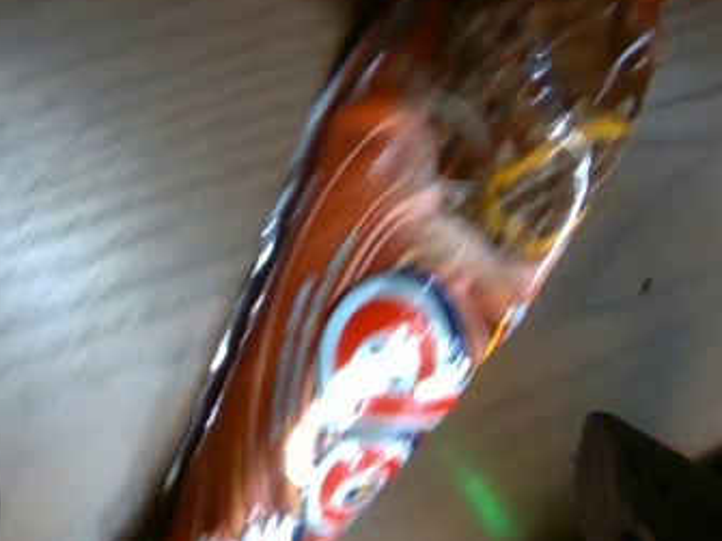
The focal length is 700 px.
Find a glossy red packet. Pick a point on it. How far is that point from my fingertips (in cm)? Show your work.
Where the fingertips would meet: at (268, 489), depth ≈ 9.5 cm
Glossy red packet: at (479, 102), depth ≈ 10.2 cm
Ahead = object depth - fingertip depth = 10.2 - 9.5 = 0.7 cm
Right of the fingertips ≈ 3.1 cm
Down from the fingertips ≈ -5.4 cm
Total distance = sqrt(ahead^2 + right^2 + down^2) = sqrt(0.7^2 + 3.1^2 + (-5.4)^2) = 6.3 cm
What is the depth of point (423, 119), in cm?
10.6
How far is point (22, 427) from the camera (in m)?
0.130
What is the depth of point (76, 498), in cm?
14.7
